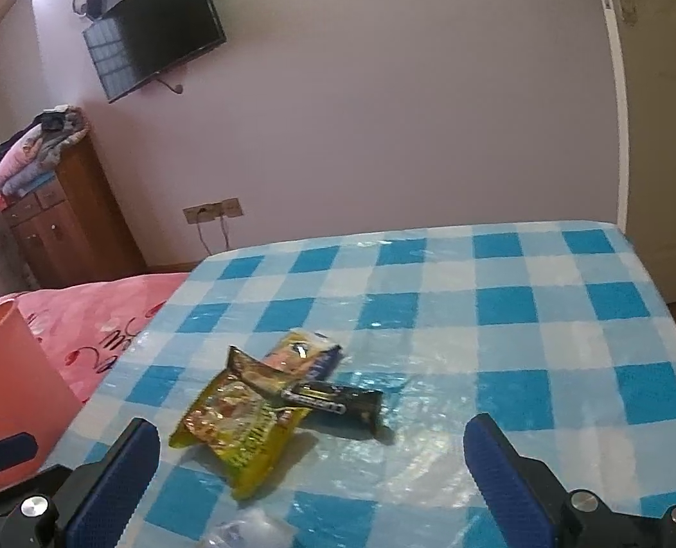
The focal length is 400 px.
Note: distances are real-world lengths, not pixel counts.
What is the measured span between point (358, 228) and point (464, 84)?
0.732 metres

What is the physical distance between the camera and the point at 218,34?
1.232 metres

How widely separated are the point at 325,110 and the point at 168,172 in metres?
0.870

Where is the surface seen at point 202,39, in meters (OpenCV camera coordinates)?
(-0.497, -0.913, 1.257)

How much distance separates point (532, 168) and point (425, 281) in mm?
1125

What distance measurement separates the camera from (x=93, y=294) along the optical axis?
0.899 m

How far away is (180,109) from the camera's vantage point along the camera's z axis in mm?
1553

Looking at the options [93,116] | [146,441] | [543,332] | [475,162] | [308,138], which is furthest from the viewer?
[93,116]

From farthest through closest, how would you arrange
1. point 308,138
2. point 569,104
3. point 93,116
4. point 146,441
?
point 93,116 > point 308,138 > point 569,104 > point 146,441

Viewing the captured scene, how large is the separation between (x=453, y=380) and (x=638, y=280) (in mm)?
234

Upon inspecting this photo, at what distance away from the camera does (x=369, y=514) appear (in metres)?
0.210

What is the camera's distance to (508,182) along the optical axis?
52.24 inches

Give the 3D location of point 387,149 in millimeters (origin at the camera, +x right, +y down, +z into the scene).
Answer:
(187, -466, 1414)

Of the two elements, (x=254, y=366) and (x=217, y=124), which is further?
(x=217, y=124)

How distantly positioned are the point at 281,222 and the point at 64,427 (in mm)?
1456

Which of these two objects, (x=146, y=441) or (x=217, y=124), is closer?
(x=146, y=441)

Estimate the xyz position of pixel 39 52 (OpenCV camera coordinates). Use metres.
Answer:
(-1.671, -1.347, 1.523)

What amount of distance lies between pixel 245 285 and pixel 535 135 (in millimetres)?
1184

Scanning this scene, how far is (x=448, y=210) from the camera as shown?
1.473 meters

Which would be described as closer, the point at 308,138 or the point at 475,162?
the point at 475,162

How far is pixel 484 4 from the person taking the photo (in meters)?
1.005

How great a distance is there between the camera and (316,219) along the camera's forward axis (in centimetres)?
168.1

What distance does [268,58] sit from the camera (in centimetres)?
133.0
